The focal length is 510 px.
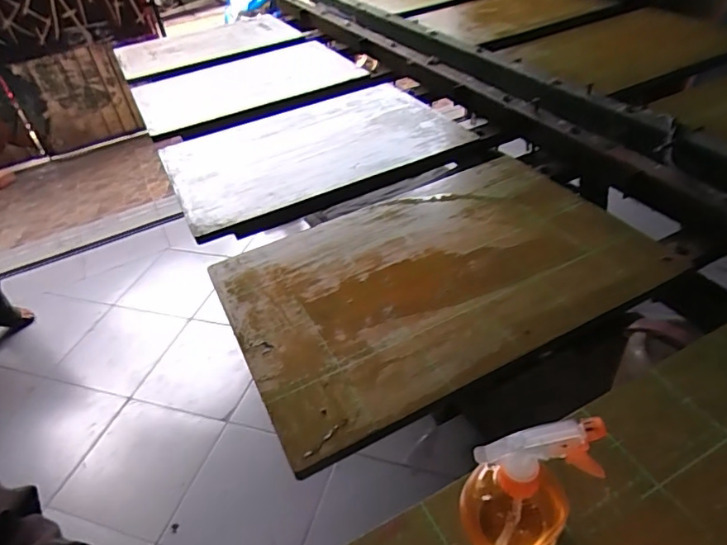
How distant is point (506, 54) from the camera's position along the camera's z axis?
4.194 ft

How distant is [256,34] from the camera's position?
1782mm

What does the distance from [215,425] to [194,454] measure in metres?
0.107

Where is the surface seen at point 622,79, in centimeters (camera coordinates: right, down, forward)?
(55.2, -41.1, 107.8)

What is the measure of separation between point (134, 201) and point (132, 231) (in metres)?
0.341

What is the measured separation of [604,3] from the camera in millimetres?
1376

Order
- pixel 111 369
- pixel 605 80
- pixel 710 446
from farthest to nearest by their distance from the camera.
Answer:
pixel 111 369 → pixel 605 80 → pixel 710 446

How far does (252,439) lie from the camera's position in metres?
1.629

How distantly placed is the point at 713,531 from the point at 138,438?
163.0 cm

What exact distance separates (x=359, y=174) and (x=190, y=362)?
3.906ft

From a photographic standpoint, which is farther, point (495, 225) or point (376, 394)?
point (495, 225)

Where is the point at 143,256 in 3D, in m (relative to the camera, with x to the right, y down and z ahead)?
(-1.025, -0.075, 2.357)

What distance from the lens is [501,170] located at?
918 mm

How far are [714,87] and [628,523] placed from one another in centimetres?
95.8

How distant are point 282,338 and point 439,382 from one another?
21.7 cm

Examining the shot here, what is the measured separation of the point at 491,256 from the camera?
2.480ft

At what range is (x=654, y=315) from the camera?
3.713 feet

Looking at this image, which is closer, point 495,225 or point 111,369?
point 495,225

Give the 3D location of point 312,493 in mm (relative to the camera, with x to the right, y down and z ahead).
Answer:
(-154, 668, 1531)

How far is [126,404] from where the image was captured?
1702 millimetres

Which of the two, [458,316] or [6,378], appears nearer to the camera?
[458,316]

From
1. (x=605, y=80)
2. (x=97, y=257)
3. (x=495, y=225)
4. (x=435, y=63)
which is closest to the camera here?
(x=495, y=225)

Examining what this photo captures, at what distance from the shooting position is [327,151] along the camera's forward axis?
1.062 metres
